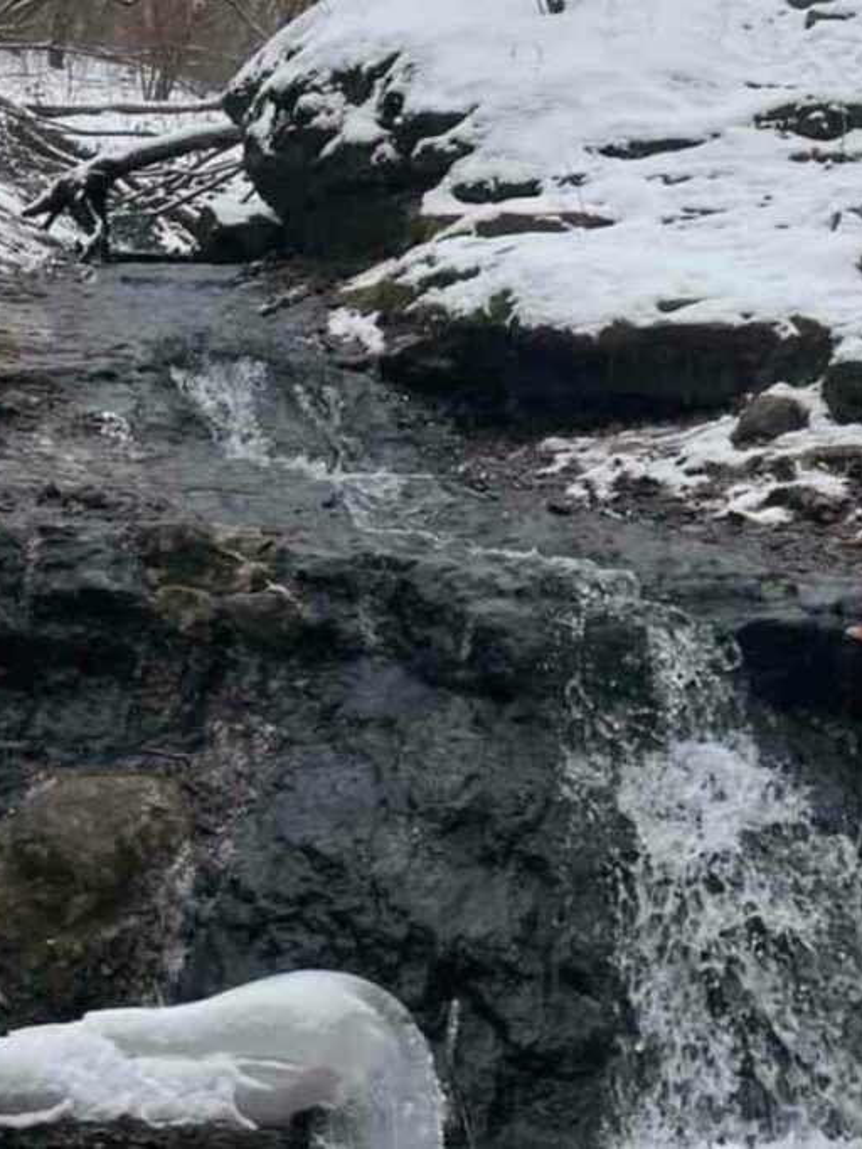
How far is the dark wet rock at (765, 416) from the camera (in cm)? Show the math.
Endpoints: (730, 438), (810, 409)
Actual span ≈ 40.8 cm
Span in pixels = √((810 − 730)² + (438 − 409)²) = 85 px
Focal length ≈ 1600 px
Distance = focal length × actual span ÷ span in pixels = 1600 × 40.8 ÷ 85 = 768.0 cm
